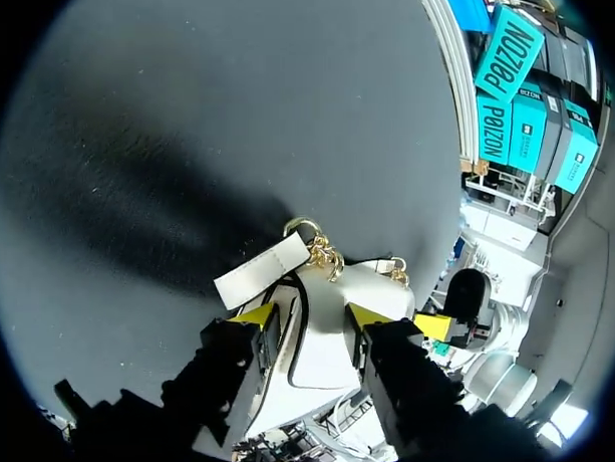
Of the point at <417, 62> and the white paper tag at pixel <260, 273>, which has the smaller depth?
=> the white paper tag at pixel <260, 273>
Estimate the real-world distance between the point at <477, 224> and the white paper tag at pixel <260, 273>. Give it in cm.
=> 466.2 cm
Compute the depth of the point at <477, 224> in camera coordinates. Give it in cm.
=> 326.7 cm
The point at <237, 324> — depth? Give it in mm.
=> 80 mm
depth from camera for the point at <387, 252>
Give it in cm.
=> 24.5 cm
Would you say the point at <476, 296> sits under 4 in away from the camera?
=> no
